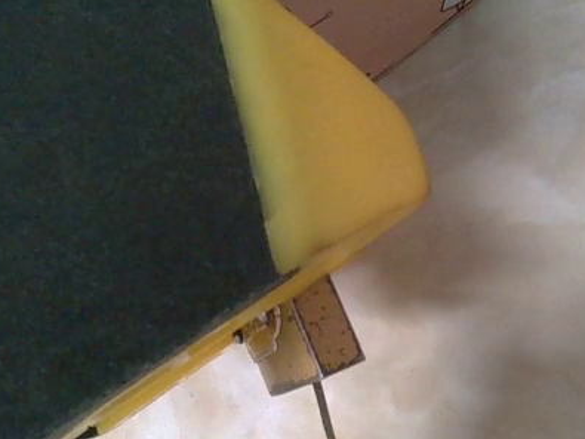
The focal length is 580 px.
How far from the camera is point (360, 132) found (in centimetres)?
7.8

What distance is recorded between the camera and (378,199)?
76mm

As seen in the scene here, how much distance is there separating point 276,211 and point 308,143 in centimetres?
1.0

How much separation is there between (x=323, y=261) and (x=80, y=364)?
3.0 centimetres

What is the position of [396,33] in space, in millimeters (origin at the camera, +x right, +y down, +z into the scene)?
(23, -40, 130)

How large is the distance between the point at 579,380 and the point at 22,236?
0.08 m

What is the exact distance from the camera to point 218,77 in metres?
0.07

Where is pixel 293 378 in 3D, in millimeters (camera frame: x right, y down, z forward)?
(0, 25, 91)

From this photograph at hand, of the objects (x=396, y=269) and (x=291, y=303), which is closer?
(x=291, y=303)

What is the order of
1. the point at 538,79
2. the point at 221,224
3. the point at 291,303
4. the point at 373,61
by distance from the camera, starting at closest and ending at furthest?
1. the point at 221,224
2. the point at 291,303
3. the point at 538,79
4. the point at 373,61

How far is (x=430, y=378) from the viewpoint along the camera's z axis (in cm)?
11.1

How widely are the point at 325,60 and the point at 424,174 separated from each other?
24mm

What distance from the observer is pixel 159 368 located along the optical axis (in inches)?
2.31

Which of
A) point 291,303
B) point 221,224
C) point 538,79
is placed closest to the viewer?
point 221,224

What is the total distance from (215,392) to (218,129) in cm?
11.5

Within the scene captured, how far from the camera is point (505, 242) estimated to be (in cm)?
10.6

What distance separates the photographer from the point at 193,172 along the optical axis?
0.06m

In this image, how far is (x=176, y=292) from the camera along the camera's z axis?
59 mm

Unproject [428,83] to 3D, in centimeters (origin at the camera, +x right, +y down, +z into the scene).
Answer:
(3.1, -3.0, 13.1)

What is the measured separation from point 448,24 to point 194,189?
9.2 cm

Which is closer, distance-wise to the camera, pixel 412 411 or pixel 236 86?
pixel 236 86

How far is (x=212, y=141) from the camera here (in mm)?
64
